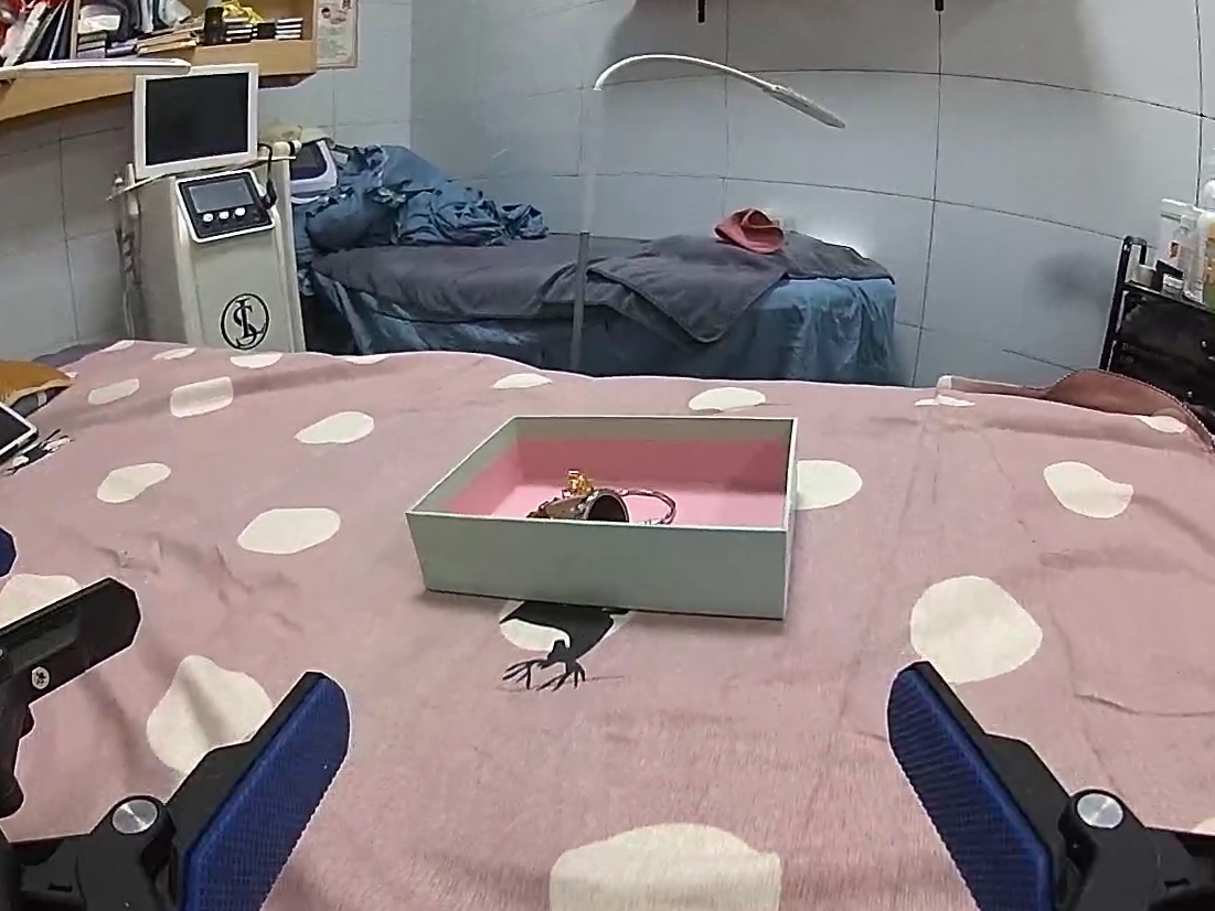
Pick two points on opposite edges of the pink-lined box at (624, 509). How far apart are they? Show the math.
Actual size ≈ 22.2 cm
Edges: (420, 499), (793, 519)
Apparent size = sqrt((793 - 420)^2 + (519 - 499)^2) = 374 px
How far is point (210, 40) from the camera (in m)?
1.283
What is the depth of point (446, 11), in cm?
230.9
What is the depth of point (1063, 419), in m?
0.479
